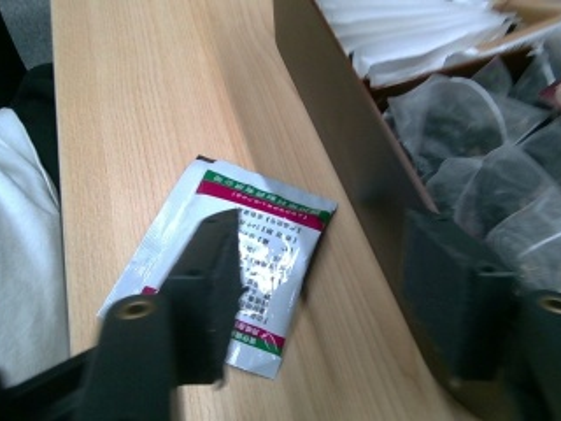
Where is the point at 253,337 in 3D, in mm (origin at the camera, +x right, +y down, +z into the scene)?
(-10, 49, 146)

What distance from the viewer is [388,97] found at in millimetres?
136

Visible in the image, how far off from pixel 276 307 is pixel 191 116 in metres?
0.11

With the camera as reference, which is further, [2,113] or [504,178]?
[2,113]

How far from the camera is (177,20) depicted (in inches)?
9.04

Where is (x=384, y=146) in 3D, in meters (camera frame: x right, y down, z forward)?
(0.032, -0.020, 0.116)

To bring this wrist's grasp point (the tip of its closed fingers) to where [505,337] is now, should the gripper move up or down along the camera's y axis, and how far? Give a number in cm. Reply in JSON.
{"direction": "down", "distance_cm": 1.7}

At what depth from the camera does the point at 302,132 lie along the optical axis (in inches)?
7.47

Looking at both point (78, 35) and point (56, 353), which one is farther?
point (78, 35)

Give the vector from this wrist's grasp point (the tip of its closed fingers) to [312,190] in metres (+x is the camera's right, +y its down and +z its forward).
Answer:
(0.003, -0.016, 0.063)

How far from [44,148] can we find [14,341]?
117 mm

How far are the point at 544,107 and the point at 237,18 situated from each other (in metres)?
0.17

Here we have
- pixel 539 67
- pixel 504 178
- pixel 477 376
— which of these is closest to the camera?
pixel 477 376

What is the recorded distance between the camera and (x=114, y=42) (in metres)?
0.22

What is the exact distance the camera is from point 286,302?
151 millimetres

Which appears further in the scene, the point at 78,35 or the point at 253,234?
the point at 78,35

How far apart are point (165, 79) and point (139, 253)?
0.328 ft

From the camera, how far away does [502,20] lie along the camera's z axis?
14.3 cm

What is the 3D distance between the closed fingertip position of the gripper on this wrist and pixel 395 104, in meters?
0.05

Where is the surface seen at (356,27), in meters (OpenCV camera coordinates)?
(0.029, -0.071, 0.145)

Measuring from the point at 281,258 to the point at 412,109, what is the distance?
0.250ft

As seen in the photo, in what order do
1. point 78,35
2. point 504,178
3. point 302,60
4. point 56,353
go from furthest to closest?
point 78,35 > point 302,60 > point 56,353 > point 504,178

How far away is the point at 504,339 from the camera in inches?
2.67

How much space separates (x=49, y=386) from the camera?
0.203ft

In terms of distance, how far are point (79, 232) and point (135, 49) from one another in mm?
113

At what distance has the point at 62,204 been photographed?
0.18m

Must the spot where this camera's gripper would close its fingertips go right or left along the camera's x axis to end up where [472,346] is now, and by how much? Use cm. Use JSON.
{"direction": "right", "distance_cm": 2.3}
